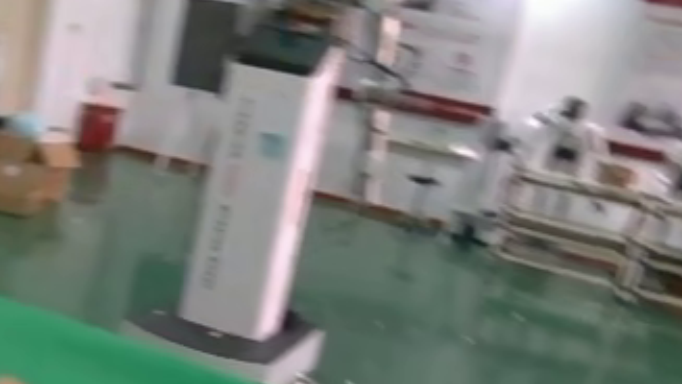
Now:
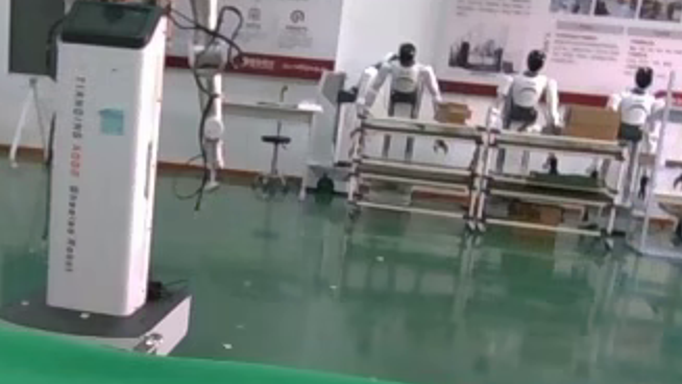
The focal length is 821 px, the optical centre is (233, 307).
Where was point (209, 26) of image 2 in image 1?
[381, 61]
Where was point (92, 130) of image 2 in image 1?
[251, 152]
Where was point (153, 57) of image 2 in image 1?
[322, 87]
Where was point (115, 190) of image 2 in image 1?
[264, 214]
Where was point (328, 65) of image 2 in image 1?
[487, 111]
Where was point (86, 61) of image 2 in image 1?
[256, 84]
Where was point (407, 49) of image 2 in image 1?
[576, 103]
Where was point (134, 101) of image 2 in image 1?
[296, 128]
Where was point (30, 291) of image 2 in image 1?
[164, 300]
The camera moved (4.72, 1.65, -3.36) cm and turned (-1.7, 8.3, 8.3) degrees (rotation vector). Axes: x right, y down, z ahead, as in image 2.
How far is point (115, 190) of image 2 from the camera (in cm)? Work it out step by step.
Match in image 1: (264, 214)
Lens distortion: small
With the camera's turn undone = (264, 214) rotated by (1.7, -8.3, -8.3) degrees = (129, 194)
Shift in x = 129 - 115 = 14 px
Pixels from centre = 129 - 233 = -104 px
Depth = (focal length × move right - pixels from centre × move ahead) / shift = (821 × 4.72 - (-104) × (-3.36)) / 14 = (3875.12 - 349.44) / 14 = 3525.68 / 14 = 251.8 cm
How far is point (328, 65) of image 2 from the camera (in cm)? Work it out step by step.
Match in image 1: (487, 111)
Lens distortion: small
With the camera's turn undone = (487, 111) rotated by (1.7, -8.3, -8.3) degrees = (332, 66)
Shift in x = 332 - 328 = 4 px, too small to triangulate
Depth by eye ≈ 649.3 cm
